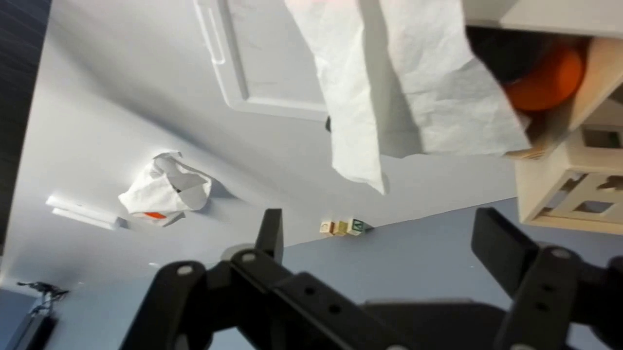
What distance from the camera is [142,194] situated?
2.803ft

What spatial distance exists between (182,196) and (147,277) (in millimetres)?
1737

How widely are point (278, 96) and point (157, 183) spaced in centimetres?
55.7

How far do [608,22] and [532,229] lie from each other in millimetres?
532

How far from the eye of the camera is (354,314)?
82 mm

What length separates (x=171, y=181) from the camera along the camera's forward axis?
0.817 m

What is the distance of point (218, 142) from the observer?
2.324 feet

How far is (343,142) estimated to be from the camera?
30.6 cm

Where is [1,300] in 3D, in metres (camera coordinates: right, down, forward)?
(-3.272, 1.301, 3.750)

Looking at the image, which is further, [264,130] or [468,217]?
[468,217]

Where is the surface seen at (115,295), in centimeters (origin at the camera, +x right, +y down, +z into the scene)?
(-139.7, 84.0, 251.8)

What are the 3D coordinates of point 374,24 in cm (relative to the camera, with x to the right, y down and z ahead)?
(3.6, -9.1, 21.3)

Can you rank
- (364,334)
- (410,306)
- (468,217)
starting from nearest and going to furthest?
(364,334) < (410,306) < (468,217)

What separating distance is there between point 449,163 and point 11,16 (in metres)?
2.499

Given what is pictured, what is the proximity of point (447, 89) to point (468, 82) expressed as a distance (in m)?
0.014

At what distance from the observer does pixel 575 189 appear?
406 millimetres

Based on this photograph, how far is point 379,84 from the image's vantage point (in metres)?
0.242

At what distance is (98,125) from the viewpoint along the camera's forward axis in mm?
740

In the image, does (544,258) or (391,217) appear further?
(391,217)

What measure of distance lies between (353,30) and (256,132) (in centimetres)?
45.0

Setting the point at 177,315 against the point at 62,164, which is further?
the point at 62,164

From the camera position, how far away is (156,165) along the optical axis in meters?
0.797

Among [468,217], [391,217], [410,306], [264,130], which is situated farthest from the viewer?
[391,217]
